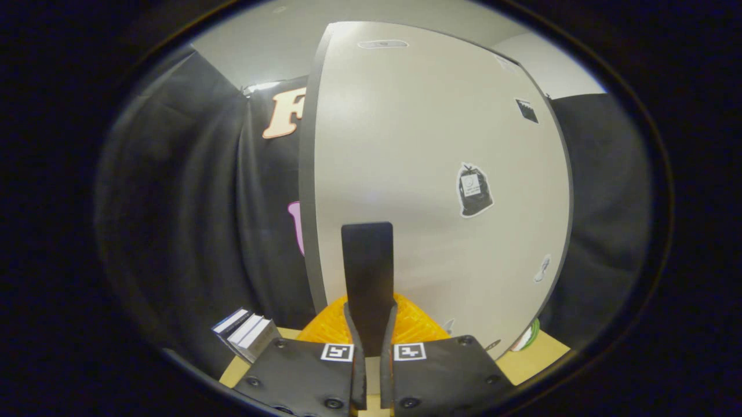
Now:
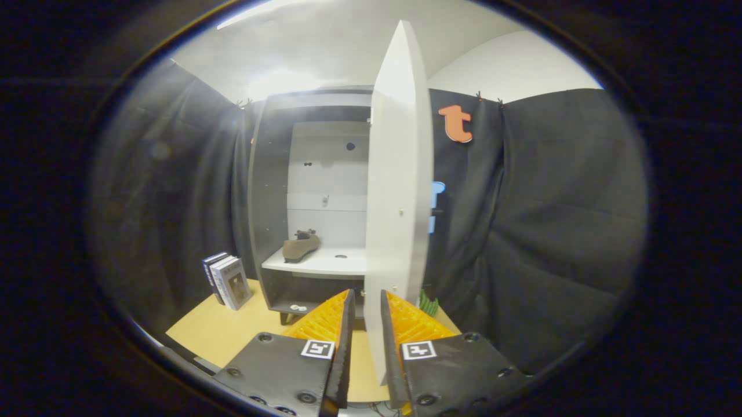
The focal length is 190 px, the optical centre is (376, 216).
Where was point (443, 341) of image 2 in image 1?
on the gripper
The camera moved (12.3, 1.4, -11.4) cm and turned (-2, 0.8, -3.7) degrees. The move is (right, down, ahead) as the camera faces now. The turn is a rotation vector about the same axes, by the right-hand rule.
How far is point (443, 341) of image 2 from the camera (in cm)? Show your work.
Same point in image 1: it moves with the camera, so can't triangulate
Estimated depth ≈ 6.0 cm
